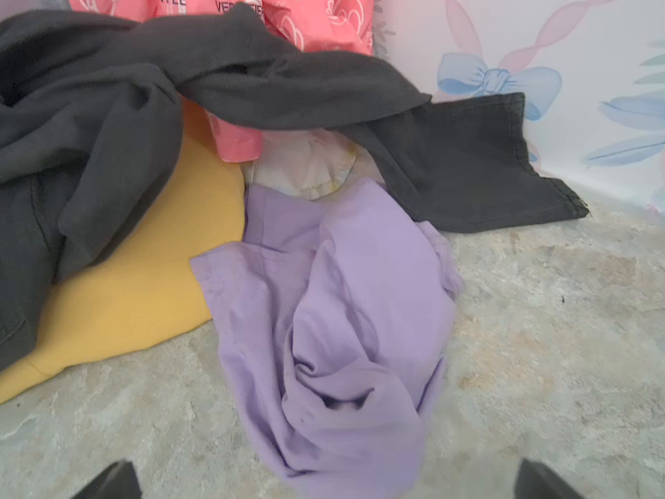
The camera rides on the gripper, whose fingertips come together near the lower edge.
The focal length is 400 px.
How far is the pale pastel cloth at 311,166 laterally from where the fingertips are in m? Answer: Left 0.013 m
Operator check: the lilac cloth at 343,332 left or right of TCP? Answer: Right
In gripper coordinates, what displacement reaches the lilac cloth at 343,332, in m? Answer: Right 0.013 m; down 0.088 m; forward 0.171 m
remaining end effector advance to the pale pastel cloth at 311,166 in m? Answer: 0.370 m
